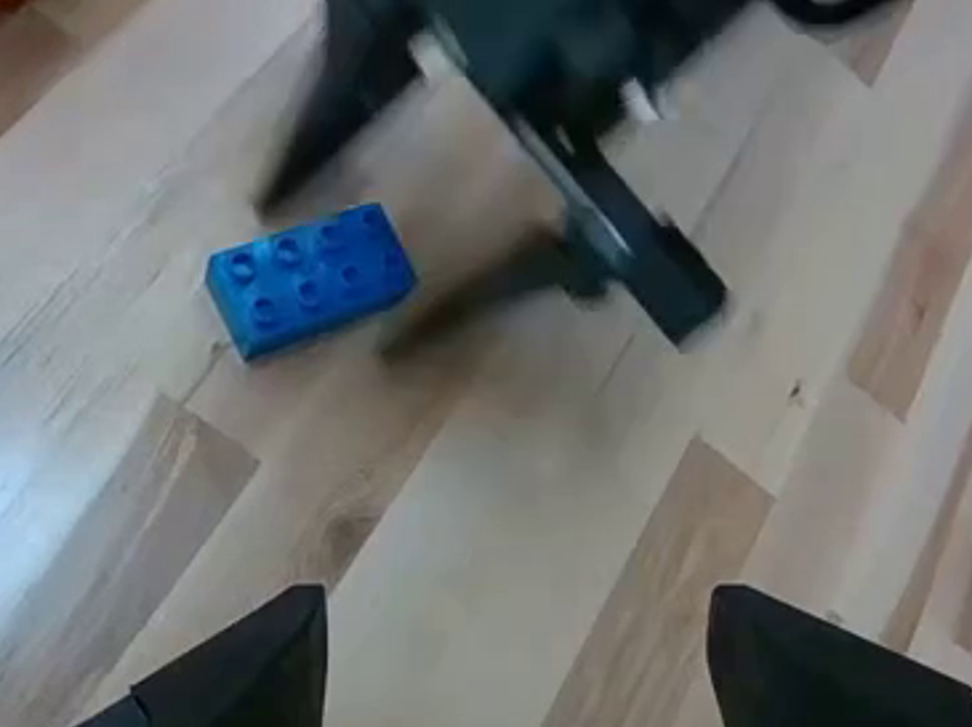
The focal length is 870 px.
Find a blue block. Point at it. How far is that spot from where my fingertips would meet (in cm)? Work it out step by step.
Where the fingertips would meet: at (511, 630), depth ≈ 11.0 cm
Blue block: at (326, 272), depth ≈ 28.7 cm
Ahead = object depth - fingertip depth = 28.7 - 11.0 = 17.7 cm
Right of the fingertips ≈ -4.5 cm
Down from the fingertips ≈ -8.8 cm
Distance = √(ahead² + right² + down²) = √(17.7² + (-4.5)² + (-8.8)²) = 20.3 cm
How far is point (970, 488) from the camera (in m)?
0.398
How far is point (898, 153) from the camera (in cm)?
42.8
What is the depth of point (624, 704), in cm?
31.4
